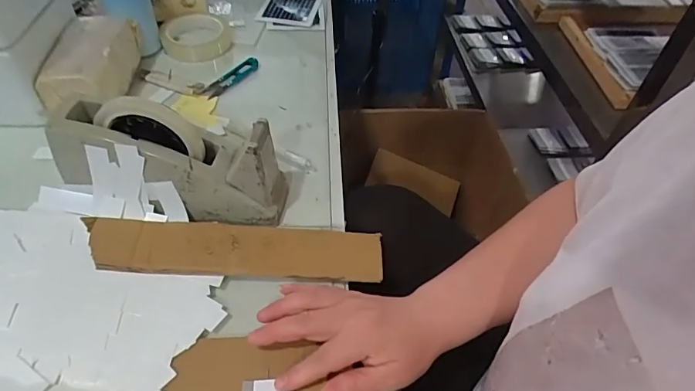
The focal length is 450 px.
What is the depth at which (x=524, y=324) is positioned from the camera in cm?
30.6

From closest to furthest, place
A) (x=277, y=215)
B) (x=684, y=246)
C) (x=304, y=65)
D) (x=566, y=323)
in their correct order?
(x=684, y=246) < (x=566, y=323) < (x=277, y=215) < (x=304, y=65)

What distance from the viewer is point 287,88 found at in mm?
623

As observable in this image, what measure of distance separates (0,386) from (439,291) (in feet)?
1.118

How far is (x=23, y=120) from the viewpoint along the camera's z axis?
1.819 ft

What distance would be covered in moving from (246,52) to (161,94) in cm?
15.9

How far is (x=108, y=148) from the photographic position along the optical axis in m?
0.417

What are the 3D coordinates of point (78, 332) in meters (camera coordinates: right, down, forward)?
(-0.221, 0.112, 0.372)

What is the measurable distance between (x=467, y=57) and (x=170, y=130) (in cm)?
117.6

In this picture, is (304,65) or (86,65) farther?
(304,65)

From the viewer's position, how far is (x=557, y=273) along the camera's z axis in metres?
0.308

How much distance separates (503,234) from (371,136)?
2.182ft

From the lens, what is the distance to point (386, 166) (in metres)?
1.110

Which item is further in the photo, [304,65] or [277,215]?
[304,65]

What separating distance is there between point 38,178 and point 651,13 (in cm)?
121.8

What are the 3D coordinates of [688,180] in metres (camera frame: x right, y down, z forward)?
(0.178, -0.008, 0.236)

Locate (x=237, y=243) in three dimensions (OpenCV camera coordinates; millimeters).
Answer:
(-105, 45, 432)

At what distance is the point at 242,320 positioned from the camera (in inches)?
15.83

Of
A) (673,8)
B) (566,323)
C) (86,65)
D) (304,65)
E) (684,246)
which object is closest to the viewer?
(684,246)

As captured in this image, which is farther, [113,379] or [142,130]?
[142,130]

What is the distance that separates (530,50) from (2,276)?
1395 millimetres

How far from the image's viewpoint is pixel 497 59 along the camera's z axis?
4.532 feet

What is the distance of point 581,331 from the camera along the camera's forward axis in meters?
0.260
